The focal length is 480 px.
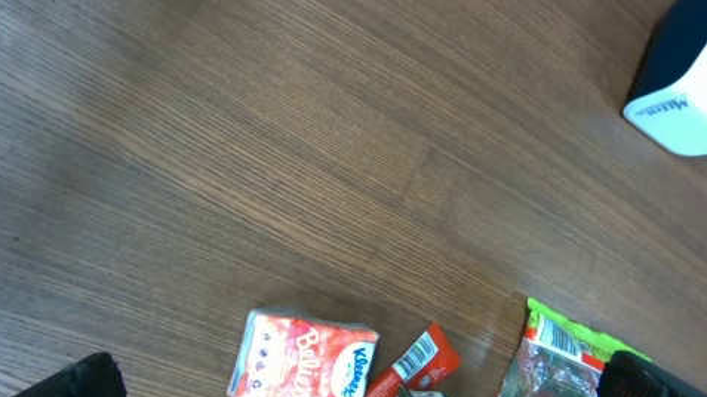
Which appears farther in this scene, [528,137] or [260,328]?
[528,137]

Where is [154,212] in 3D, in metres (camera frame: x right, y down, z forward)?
(-0.109, 0.008, 0.266)

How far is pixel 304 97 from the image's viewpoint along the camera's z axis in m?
0.295

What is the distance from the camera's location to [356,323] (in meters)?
0.303

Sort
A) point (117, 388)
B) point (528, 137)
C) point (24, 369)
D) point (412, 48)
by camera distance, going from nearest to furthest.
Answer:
point (117, 388)
point (24, 369)
point (412, 48)
point (528, 137)

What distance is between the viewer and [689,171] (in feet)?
1.334

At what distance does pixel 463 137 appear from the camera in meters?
0.331

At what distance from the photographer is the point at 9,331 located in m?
0.242

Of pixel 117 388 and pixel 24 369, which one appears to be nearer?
pixel 117 388

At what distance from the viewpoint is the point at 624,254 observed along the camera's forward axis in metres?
0.380

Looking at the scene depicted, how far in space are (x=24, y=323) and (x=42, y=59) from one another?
0.135 metres

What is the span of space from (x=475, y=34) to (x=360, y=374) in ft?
0.779

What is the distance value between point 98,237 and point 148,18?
0.122 metres

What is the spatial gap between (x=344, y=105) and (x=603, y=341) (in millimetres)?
270

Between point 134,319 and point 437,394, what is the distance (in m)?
0.186

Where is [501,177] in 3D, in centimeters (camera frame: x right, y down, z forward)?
(10.6, -1.5, 34.2)

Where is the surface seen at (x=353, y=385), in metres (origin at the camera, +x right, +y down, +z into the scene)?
(0.000, 0.106, 0.269)

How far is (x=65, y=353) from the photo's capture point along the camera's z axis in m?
0.250

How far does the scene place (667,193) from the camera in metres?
0.397

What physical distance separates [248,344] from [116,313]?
7.3cm

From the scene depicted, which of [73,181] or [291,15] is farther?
[291,15]

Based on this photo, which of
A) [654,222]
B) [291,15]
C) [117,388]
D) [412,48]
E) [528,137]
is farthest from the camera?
[654,222]

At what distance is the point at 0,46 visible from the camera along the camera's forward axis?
24.3 centimetres
